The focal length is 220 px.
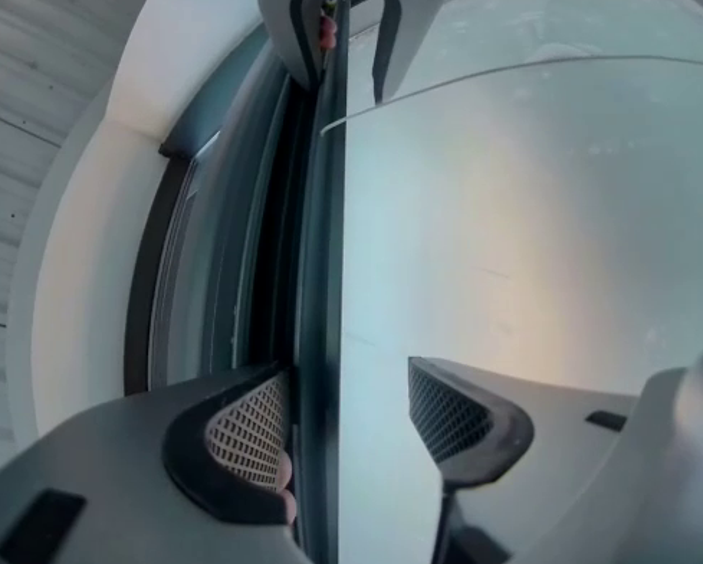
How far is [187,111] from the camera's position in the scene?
0.425 m

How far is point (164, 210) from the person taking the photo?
567 millimetres

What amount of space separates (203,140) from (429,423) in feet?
2.797

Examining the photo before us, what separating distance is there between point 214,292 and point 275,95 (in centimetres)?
12.2

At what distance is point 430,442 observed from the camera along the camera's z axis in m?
0.085

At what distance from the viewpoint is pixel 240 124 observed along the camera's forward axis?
0.317 ft

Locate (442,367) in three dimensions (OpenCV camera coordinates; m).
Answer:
(0.037, 0.036, 0.084)

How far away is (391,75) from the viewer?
11.5cm

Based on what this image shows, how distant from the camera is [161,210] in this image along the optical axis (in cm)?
56.1

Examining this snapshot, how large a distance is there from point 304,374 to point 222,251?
0.066 meters

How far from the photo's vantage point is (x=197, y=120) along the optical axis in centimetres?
45.4

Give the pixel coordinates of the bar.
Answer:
(319, 255)

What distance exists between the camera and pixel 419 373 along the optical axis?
9.2 cm

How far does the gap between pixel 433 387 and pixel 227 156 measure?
14.8cm

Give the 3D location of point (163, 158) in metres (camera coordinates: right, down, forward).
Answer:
(-0.682, -0.424, 0.558)
